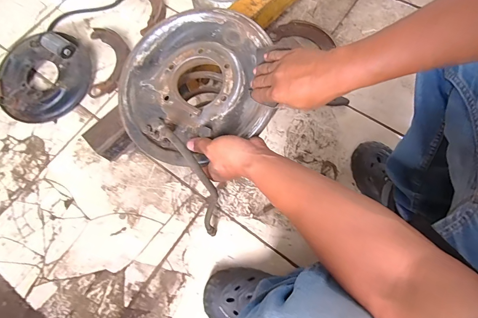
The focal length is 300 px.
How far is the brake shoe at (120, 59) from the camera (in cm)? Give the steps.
Edge pixels: (102, 28), (100, 97)
Physical span across the line of sight: about 20.3 cm
Span in pixels = sqrt((102 - 100)^2 + (97 - 28)^2) = 69 px
Depth = focal length * physical span / span in pixels = 300 * 20.3 / 69 = 88.3 cm
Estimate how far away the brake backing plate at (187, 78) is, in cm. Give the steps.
Edge pixels: (118, 108), (275, 108)
Physical span across the line of sight: about 25.4 cm
Span in pixels = 275 - 118 = 157 px
Depth = focal length * physical span / span in pixels = 300 * 25.4 / 157 = 48.5 cm
